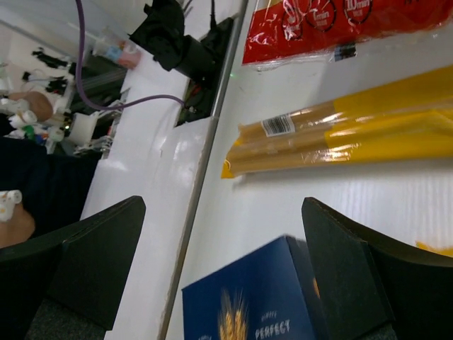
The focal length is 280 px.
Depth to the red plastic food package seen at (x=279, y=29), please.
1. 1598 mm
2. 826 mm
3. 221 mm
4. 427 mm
3. 221 mm
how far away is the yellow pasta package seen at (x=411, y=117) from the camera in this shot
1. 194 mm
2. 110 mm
1. 194 mm
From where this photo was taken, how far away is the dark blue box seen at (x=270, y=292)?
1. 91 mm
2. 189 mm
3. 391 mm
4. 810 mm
2. 189 mm
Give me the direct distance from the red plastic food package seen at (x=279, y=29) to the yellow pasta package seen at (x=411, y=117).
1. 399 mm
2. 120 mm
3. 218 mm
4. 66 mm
2. 120 mm
